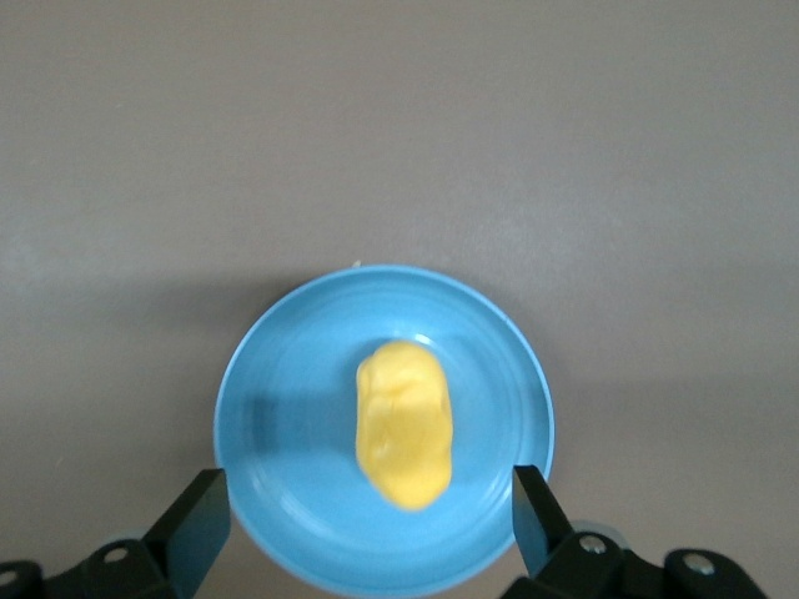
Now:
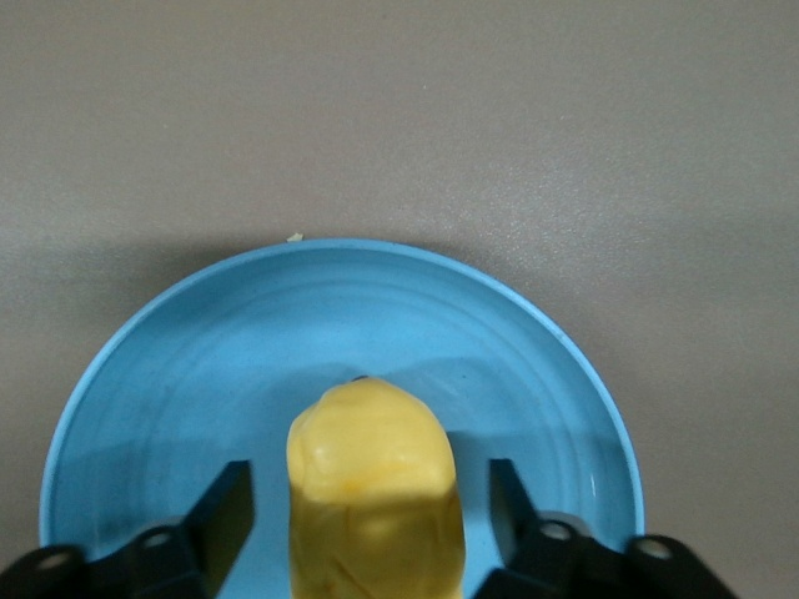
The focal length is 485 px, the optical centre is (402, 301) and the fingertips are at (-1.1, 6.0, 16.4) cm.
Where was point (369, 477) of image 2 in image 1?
[403, 386]
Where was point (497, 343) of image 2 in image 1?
[473, 327]
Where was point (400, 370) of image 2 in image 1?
[417, 341]
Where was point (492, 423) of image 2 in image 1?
[471, 375]
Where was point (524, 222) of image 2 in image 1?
[490, 256]
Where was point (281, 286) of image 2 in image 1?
[349, 293]
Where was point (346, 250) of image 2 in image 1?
[386, 272]
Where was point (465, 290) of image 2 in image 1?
[454, 295]
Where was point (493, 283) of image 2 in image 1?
[470, 291]
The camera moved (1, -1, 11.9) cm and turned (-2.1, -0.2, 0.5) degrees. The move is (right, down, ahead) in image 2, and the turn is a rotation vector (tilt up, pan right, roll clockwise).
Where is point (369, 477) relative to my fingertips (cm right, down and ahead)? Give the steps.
Match in image 1: (403, 386)
Lens distortion: small
With the camera's turn undone = (403, 386) rotated by (2.1, 0.2, -0.5) degrees = (405, 368)
Shift in y = 368 - 477 = -109 px
Pixels from centre = 368 - 301 = 67 px
Depth = (focal length * move down - pixels from centre * move ahead) / shift = (485 * (-1) - 67 * 11.9) / (-109) = (-485 - 797.3) / (-109) = -1282.3 / (-109) = 11.8 cm
Right of the camera = (x - centre x) * depth / focal length = (369 - 402) * 11.8 / 485 = -0.8 cm
Down from the camera = (y - centre y) * depth / focal length = (477 - 301) * 11.8 / 485 = 4.3 cm
From the fingertips = (right, down, depth) - fingertips = (-0.8, 4.3, 11.8) - (-1.1, 6.0, 16.4) = (0.3, -1.7, -4.6) cm
If I closed now, would that point be between the fingertips? no
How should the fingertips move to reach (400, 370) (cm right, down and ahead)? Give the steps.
Match in image 1: (417, 341)
Lens distortion: small
With the camera's turn undone = (417, 341) rotated by (2.1, 0.2, -0.5) degrees = (419, 323)
Shift in y = 323 - 370 = -47 px
Pixels from centre = 323 - 301 = 22 px
Depth = (focal length * move down - pixels from centre * move ahead) / shift = (485 * (-1) - 22 * 11.9) / (-47) = (-485 - 261.8) / (-47) = -746.8 / (-47) = 15.9 cm
Right of the camera = (x - centre x) * depth / focal length = (400 - 402) * 15.9 / 485 = -0.1 cm
Down from the camera = (y - centre y) * depth / focal length = (370 - 301) * 15.9 / 485 = 2.3 cm
From the fingertips = (right, down, depth) - fingertips = (-0.1, 2.3, 15.9) - (-1.1, 6.0, 16.4) = (1.0, -3.7, -0.5) cm
If I closed now, would that point be between the fingertips? no
